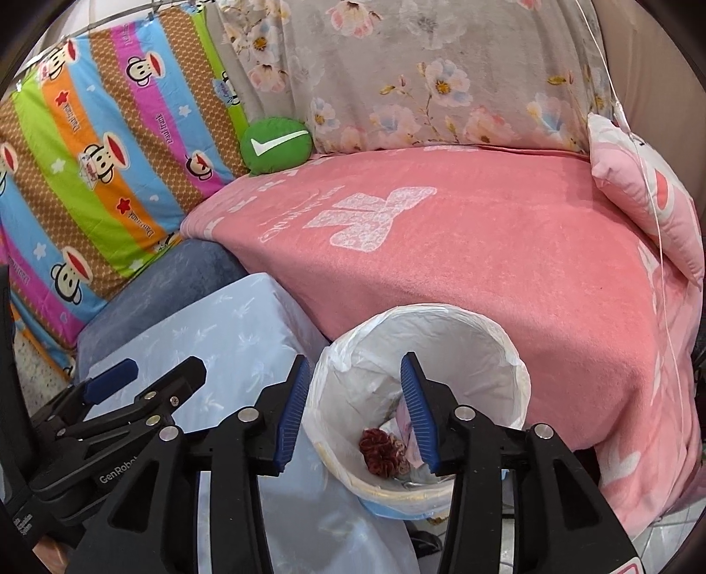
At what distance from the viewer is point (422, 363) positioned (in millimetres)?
419

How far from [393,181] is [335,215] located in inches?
7.76

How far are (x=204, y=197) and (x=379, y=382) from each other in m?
1.133

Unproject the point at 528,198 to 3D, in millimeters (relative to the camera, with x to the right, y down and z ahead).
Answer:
(355, -201, 450)

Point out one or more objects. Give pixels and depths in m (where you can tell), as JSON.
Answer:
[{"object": "pink blanket", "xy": [486, 265], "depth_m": 0.354}, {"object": "thin white cord", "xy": [653, 212]}, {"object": "lined waste bin", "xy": [441, 314], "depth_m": 0.352}, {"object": "grey floral cover", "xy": [397, 66], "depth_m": 0.663}, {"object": "light blue pillow", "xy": [230, 336], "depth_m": 0.443}, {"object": "striped monkey-print quilt", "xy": [88, 155]}]

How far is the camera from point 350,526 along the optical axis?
189mm

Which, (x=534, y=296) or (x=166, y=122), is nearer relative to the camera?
(x=534, y=296)

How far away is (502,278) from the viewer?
327 millimetres

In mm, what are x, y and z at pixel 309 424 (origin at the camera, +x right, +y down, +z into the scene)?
(-48, 136, 268)

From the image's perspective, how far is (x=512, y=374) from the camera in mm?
263

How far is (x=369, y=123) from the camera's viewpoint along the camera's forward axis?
92.3 centimetres

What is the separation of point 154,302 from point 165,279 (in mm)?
121

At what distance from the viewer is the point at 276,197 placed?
2.720 ft

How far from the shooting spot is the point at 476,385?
371mm

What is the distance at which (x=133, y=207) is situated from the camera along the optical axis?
779 mm

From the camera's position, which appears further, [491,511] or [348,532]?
[348,532]

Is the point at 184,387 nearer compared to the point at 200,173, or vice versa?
the point at 184,387

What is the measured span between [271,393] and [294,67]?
4.191ft
